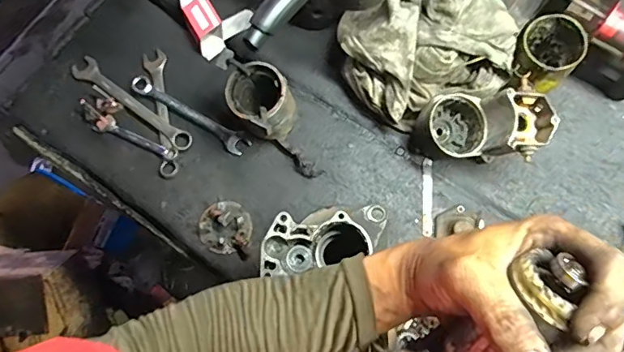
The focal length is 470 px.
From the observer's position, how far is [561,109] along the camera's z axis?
2.222 feet

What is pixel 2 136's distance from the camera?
1.723m

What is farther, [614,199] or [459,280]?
[614,199]

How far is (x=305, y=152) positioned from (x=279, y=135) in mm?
46

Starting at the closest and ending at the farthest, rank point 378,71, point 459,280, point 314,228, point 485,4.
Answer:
point 459,280
point 314,228
point 485,4
point 378,71

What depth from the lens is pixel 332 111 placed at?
69.7 centimetres

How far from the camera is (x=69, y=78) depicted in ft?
2.399

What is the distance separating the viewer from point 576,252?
0.253 m

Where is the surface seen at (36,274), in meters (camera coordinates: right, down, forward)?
(-0.702, 0.251, 1.197)

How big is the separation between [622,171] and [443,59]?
1.031ft

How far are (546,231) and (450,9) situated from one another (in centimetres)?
36.2

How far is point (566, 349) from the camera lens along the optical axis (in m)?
0.238

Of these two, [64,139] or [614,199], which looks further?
[64,139]

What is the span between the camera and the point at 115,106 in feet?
2.345

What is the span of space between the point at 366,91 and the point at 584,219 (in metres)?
0.340

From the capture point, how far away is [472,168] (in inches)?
25.68

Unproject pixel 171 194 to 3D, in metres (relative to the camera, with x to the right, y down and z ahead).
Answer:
(-0.204, 0.026, 0.681)

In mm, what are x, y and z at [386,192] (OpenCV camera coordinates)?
(105, 23, 656)

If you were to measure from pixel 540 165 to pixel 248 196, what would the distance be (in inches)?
16.25

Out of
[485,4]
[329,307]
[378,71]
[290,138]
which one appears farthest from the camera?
[290,138]

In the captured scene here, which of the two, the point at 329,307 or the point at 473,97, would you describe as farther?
the point at 473,97

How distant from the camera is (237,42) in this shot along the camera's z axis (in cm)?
73.2

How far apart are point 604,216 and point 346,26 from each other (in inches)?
17.05
